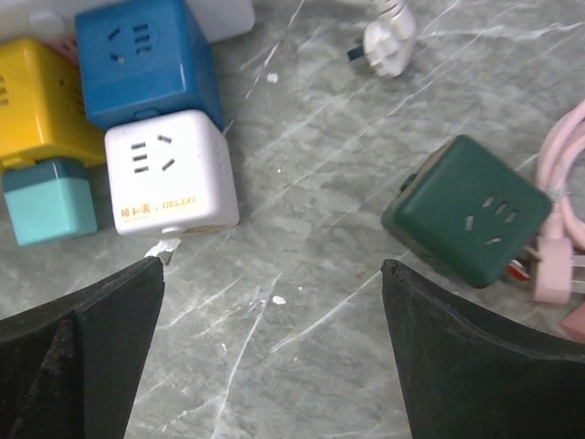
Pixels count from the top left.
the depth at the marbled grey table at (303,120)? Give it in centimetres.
The marbled grey table at (303,120) appears at a camera distance of 25.4cm.
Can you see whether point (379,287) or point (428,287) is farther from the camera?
Comparing how far point (379,287) and point (428,287) are from the camera, the farther is point (379,287).
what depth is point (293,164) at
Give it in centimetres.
In this image, the depth of point (293,164) is roughly 25.3cm.
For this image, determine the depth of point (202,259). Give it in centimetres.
Point (202,259) sits 25.6cm from the camera.
